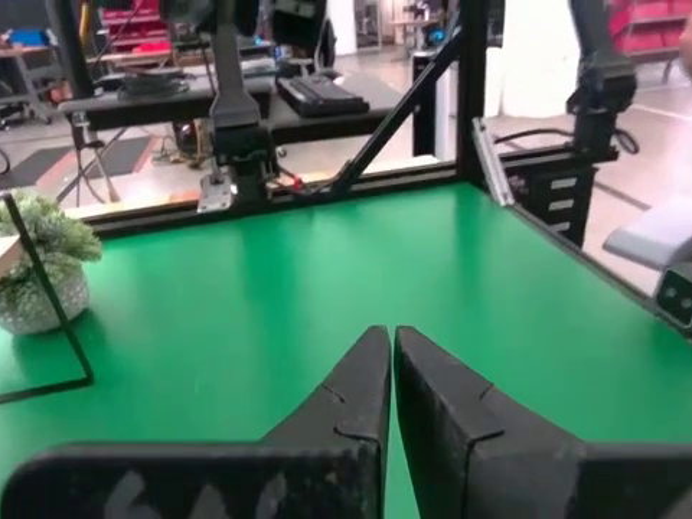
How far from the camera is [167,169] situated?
4011 millimetres

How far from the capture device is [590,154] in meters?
0.82

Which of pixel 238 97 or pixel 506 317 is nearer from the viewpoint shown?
pixel 506 317

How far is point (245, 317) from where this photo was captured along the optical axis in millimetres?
494

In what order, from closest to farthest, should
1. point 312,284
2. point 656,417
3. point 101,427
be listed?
point 656,417, point 101,427, point 312,284

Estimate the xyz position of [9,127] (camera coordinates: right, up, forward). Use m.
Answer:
(-3.819, 1.494, 5.272)

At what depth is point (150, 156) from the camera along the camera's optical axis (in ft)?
14.66

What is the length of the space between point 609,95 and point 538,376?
0.61m

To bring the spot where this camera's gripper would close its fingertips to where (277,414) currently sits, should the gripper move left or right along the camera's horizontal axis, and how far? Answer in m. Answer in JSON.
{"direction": "left", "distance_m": 0.065}

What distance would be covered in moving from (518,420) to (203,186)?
2.690 ft

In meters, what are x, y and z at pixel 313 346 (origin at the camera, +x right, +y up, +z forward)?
(-0.031, -0.083, 0.443)

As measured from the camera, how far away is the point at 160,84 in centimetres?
111.1

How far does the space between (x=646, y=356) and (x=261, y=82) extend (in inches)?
38.98

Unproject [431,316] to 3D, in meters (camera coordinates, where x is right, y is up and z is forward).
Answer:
(0.086, -0.057, 0.469)

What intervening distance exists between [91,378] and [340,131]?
33.06 inches

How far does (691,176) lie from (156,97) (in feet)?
11.28

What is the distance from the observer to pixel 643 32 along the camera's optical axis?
5.07 meters

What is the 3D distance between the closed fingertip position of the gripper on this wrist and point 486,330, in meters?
0.36

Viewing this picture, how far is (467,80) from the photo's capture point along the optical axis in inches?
28.38

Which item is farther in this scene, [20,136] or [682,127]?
[20,136]

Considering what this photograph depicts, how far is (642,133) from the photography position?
4.01 meters

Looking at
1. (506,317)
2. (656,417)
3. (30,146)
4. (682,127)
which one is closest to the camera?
(656,417)

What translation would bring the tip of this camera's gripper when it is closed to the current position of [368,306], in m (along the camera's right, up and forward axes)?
(0.013, -0.029, 0.385)

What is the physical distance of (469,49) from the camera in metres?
0.70

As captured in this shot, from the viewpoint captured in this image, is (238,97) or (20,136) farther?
(20,136)

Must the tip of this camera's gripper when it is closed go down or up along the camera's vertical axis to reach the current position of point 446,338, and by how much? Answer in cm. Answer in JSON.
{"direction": "down", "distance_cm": 5.4}

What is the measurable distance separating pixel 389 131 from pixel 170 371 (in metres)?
0.50
